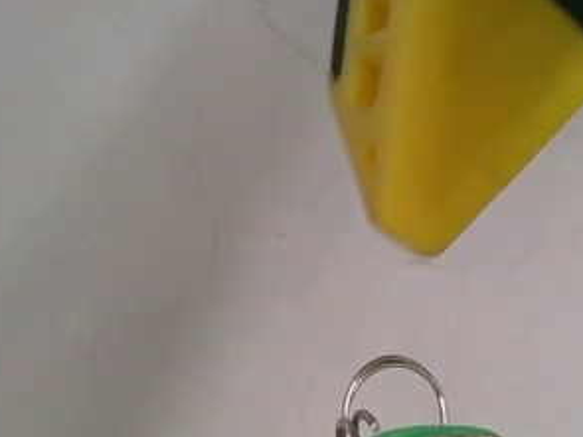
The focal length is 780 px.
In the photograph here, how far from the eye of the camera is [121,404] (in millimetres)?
368

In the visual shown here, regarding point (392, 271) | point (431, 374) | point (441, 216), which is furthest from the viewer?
point (392, 271)

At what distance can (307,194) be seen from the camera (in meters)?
0.437

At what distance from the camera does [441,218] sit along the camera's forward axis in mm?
139

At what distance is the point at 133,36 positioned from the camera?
51.7 centimetres

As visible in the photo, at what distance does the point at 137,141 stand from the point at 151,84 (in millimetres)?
46

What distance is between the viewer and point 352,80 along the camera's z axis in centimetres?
14.8

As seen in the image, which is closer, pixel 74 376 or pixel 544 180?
pixel 74 376

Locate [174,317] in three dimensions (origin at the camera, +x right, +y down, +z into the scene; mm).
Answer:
(-57, 50, 395)

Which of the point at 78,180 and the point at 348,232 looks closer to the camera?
the point at 348,232

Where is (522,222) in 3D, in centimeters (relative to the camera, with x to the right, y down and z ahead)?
(12.8, 0.2, 42.1)

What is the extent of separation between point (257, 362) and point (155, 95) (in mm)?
190

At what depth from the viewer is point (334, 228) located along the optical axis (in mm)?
424

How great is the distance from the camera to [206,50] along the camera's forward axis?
1.668ft

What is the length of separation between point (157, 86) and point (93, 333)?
0.554ft

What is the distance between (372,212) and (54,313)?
0.298 m

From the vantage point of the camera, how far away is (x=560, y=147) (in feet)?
1.484

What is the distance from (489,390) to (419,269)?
76 millimetres

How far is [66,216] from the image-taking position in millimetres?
435

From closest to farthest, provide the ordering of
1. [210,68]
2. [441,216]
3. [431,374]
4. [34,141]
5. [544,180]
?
1. [441,216]
2. [431,374]
3. [544,180]
4. [34,141]
5. [210,68]

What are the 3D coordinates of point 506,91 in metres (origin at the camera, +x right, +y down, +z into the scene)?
(0.040, -0.023, 0.144)

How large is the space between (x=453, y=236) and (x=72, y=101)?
386mm

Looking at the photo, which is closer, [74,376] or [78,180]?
[74,376]
